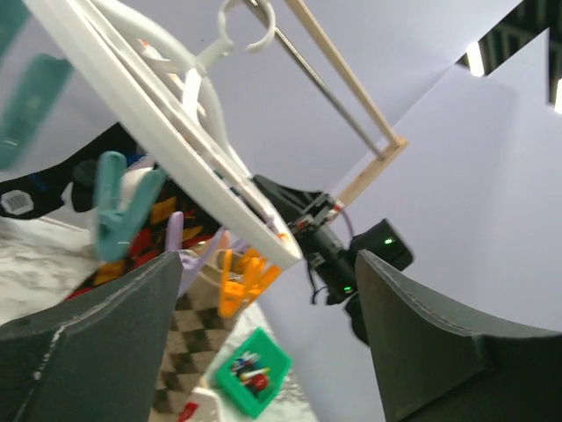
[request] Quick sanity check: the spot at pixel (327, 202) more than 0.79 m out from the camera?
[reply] No
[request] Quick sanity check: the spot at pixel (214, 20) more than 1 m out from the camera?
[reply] No
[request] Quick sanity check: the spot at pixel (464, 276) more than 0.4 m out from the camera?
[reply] Yes
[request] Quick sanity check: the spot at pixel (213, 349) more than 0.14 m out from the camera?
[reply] Yes
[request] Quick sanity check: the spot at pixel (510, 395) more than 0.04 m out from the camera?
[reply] Yes
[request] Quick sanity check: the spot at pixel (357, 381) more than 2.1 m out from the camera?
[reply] No
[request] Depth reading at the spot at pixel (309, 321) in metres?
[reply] Approx. 1.028 m
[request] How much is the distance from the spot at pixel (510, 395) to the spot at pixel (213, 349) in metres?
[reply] Approx. 0.294 m
